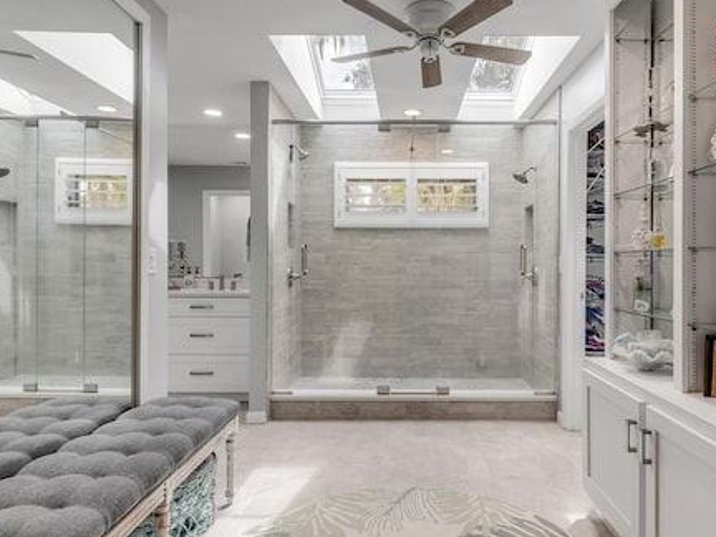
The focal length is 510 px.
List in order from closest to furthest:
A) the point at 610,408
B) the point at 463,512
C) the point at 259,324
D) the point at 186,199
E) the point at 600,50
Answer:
1. the point at 610,408
2. the point at 463,512
3. the point at 600,50
4. the point at 259,324
5. the point at 186,199

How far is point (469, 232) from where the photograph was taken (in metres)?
4.32

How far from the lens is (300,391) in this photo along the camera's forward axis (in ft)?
13.4

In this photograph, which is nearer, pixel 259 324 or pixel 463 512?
pixel 463 512

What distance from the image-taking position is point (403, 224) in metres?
4.39

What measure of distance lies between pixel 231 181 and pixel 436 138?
275 centimetres

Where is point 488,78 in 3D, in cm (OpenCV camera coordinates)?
(116, -169, 444)

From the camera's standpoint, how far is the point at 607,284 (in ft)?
7.80

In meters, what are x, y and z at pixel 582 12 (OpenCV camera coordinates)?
(1.22, -1.39, 2.66)

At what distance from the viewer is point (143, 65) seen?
8.92ft

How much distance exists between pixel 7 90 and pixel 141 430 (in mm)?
1354

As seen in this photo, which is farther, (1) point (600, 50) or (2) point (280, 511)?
(1) point (600, 50)

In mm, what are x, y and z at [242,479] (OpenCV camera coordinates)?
(-620, 1159, 2893)

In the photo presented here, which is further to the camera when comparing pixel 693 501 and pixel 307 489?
pixel 307 489

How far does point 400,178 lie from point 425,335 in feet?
4.49

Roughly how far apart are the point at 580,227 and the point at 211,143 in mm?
3772

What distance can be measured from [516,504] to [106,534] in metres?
1.82

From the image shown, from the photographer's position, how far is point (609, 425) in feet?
6.80

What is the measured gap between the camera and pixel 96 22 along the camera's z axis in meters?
2.42

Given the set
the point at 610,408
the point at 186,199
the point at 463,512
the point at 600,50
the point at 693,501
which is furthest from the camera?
the point at 186,199

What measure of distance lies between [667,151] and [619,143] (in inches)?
10.8

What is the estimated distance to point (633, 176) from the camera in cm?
228

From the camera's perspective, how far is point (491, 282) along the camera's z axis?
169 inches
